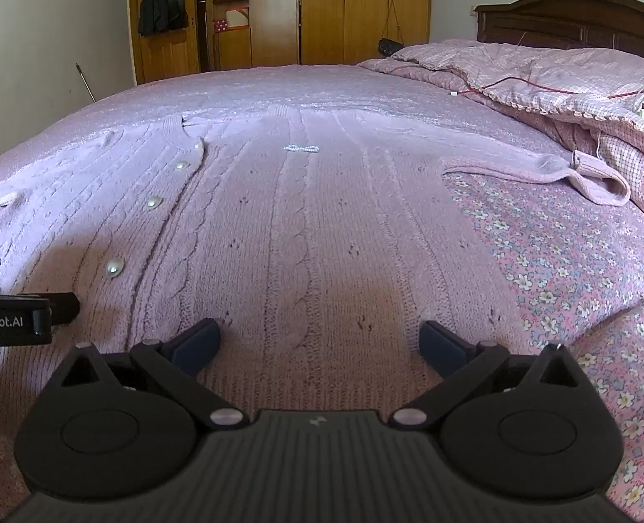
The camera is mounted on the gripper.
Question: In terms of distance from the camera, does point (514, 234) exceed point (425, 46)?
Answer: no

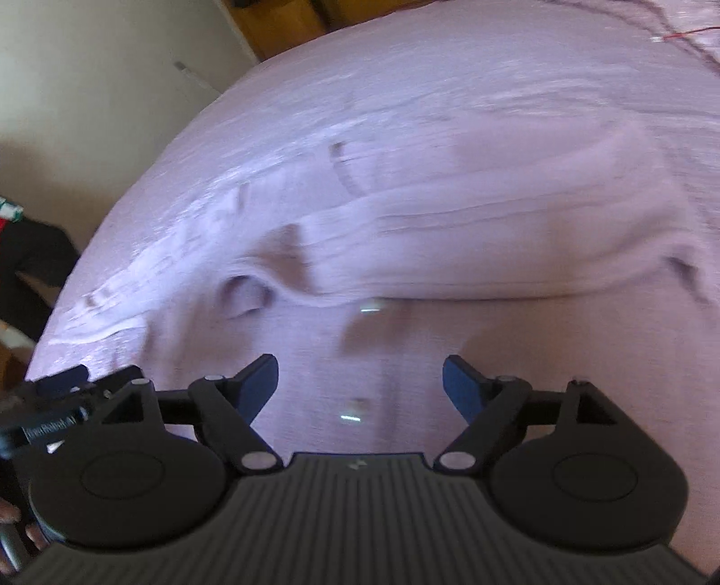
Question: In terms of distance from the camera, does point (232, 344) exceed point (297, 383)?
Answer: yes

